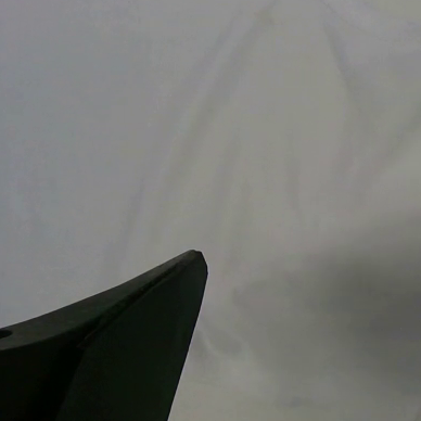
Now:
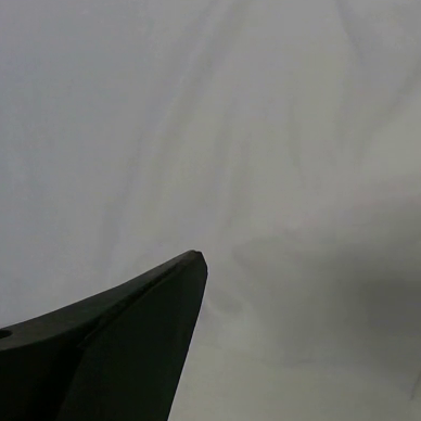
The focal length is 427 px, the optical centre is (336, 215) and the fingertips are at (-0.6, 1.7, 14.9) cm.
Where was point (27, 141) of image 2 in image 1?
[29, 178]
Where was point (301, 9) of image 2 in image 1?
[300, 58]
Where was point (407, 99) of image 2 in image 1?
[405, 141]
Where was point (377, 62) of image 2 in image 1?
[375, 108]
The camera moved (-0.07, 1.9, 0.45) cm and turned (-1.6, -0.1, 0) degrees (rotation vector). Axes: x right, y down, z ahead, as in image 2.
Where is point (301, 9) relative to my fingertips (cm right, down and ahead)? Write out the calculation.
Same point in image 1: (300, 58)
Lens distortion: small
With the camera's turn undone = (300, 58) rotated by (1.6, 0.1, 0) degrees = (300, 44)
Disparity in y = 44 - 9 = 35 px
Pixels from centre = 44 - 215 = -171 px
Depth = (focal length × move down - pixels from centre × move ahead) / disparity = (427 × 1.9 - (-171) × 0.45) / 35 = (811.3 - (-76.95)) / 35 = 888.25 / 35 = 25.4 cm
Right of the camera = (x - centre x) × depth / focal length = (301 - 336) × 25.4 / 427 = -2.1 cm
Down from the camera = (y - centre y) × depth / focal length = (9 - 215) × 25.4 / 427 = -12.3 cm
From the fingertips = (right, down, depth) - fingertips = (-2.1, -12.3, 25.4) - (-0.6, 1.7, 14.9) = (-1.5, -14.0, 10.5) cm
Between the fingers? no
